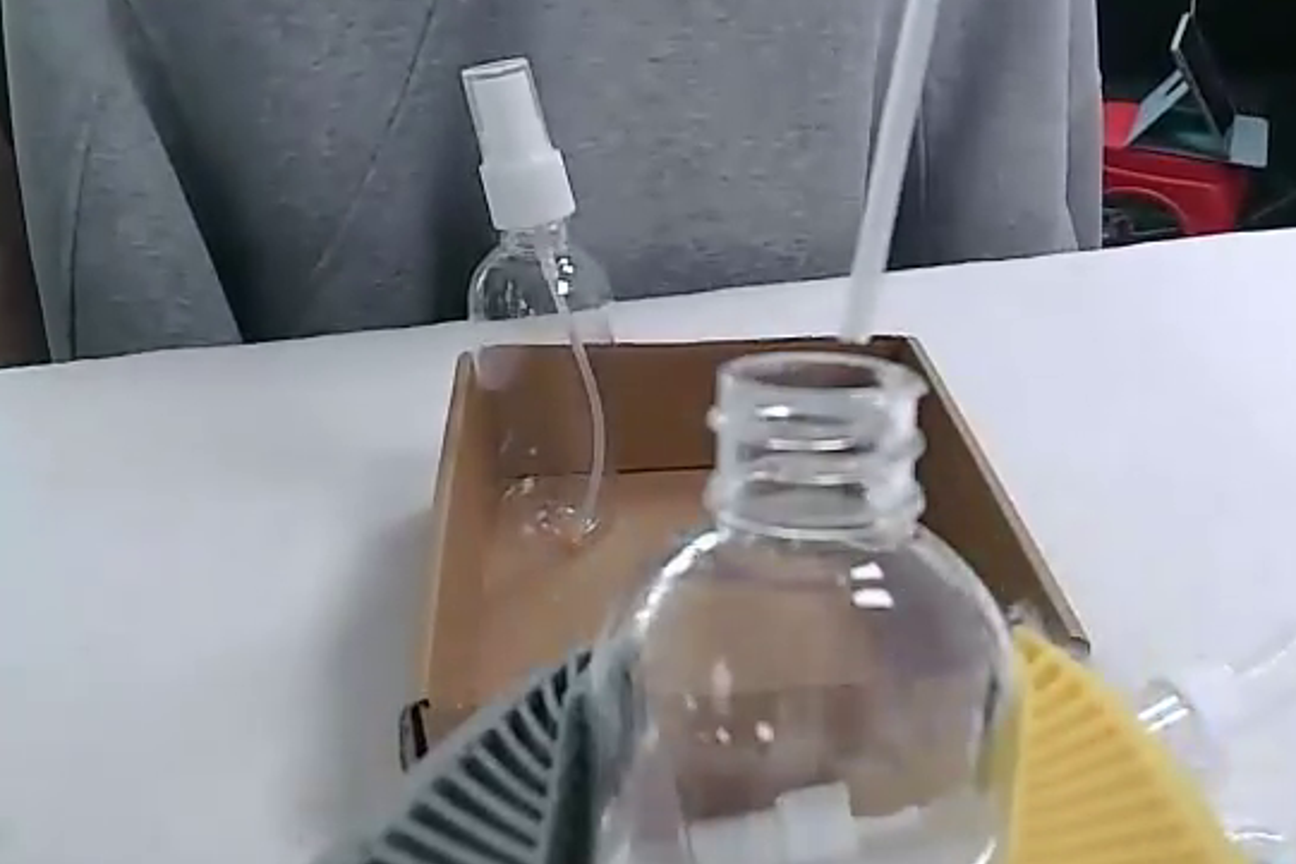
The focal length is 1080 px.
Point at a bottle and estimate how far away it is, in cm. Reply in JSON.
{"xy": [540, 283], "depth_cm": 33.5}
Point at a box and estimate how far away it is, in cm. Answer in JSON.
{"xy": [518, 599], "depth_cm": 35.2}
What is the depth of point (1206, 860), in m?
0.111
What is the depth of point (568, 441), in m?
0.380
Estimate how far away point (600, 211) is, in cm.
55.3
